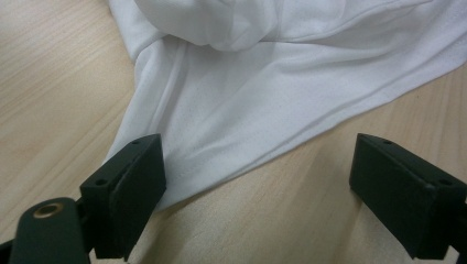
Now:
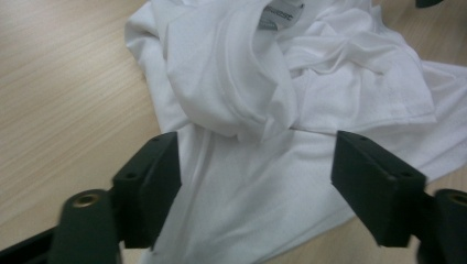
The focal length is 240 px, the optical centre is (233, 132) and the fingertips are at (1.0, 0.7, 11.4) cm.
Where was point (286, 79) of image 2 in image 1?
out of view
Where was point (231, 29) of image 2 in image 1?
out of view
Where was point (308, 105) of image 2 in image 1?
[289, 9]
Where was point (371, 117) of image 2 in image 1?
[358, 7]
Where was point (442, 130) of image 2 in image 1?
[440, 26]
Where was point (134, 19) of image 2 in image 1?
out of view
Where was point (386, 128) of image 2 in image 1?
[375, 19]
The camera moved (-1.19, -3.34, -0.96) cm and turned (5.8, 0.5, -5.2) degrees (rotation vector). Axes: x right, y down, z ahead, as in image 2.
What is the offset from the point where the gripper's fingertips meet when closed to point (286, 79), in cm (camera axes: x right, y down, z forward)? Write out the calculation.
Same point in image 1: out of view, so can't triangulate
Depth ≈ 13.8 cm
Right of the camera = (x - centre x) · depth / focal length = (286 - 233) · 13.8 / 240 = 3.0 cm
Down from the camera = (y - centre y) · depth / focal length = (79 - 132) · 13.8 / 240 = -3.0 cm
From the fingertips = (right, down, depth) - fingertips = (3.0, -3.0, 13.8) - (1.0, 0.7, 11.4) = (2.0, -3.7, 2.4) cm
Between the fingers? no
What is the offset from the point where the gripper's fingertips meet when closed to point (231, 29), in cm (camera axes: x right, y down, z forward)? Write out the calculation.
Same point in image 1: out of view, so can't triangulate
Depth ≈ 11.3 cm
Right of the camera = (x - centre x) · depth / focal length = (231 - 233) · 11.3 / 240 = -0.1 cm
Down from the camera = (y - centre y) · depth / focal length = (29 - 132) · 11.3 / 240 = -4.8 cm
From the fingertips = (right, down, depth) - fingertips = (-0.1, -4.8, 11.3) - (1.0, 0.7, 11.4) = (-1.1, -5.5, -0.1) cm
Between the fingers? no
